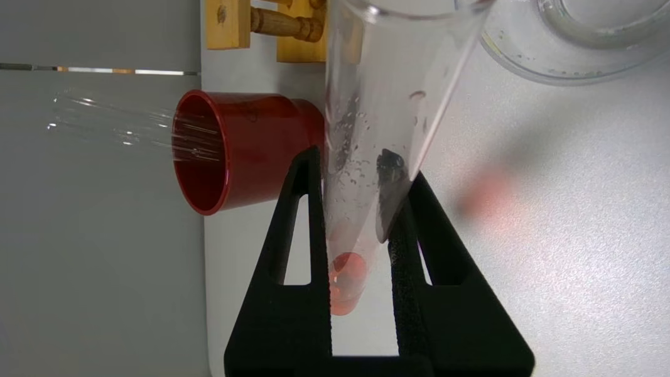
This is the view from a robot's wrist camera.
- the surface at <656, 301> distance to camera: 0.18 m
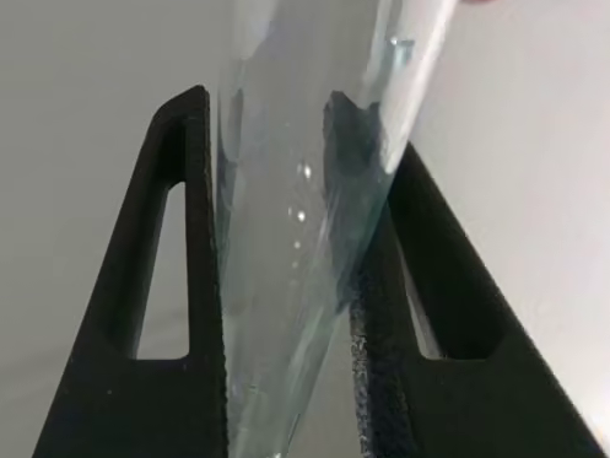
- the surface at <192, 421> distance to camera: 0.08 m
